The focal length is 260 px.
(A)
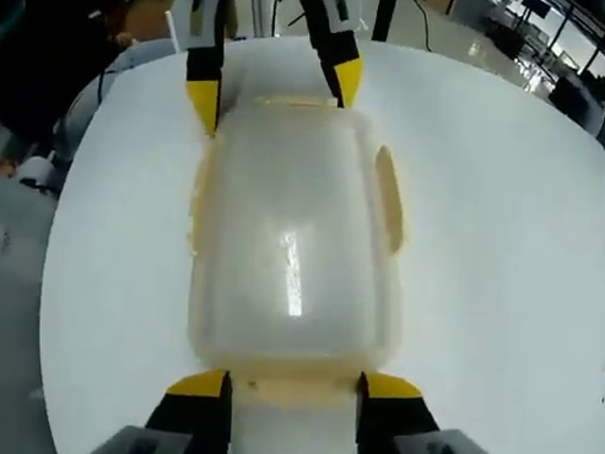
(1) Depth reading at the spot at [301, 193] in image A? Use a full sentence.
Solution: The depth at the spot at [301, 193] in image A is 14.6 cm.
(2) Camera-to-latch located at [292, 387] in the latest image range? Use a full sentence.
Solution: As far as I can tell, the latch located at [292, 387] in the latest image is 10.6 cm from the camera.
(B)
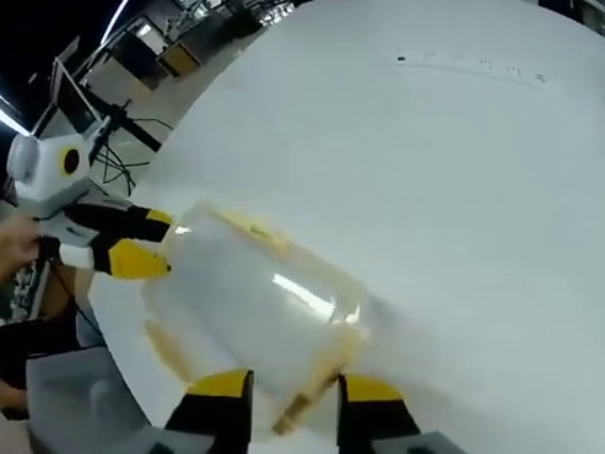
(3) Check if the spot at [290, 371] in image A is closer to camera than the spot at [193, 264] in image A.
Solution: yes
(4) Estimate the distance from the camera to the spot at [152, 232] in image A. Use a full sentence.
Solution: The spot at [152, 232] in image A sits 14.5 cm from the camera.
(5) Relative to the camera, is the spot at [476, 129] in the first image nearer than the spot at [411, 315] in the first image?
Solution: no
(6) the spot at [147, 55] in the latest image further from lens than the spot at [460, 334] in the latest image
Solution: yes
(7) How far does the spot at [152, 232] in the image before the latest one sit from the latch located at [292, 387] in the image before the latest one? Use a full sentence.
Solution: Between the latch located at [292, 387] in the image before the latest one and the spot at [152, 232] in the image before the latest one, the distance is 12.4 cm.
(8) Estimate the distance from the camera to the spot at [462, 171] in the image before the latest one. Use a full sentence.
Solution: The camera sees the spot at [462, 171] in the image before the latest one at a depth of 18.0 cm.
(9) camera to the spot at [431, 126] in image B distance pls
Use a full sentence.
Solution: Along the camera's viewing axis, the spot at [431, 126] in image B is 23.1 cm out.
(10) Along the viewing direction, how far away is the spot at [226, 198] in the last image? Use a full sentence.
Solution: The spot at [226, 198] in the last image appears at a camera distance of 31.5 cm.
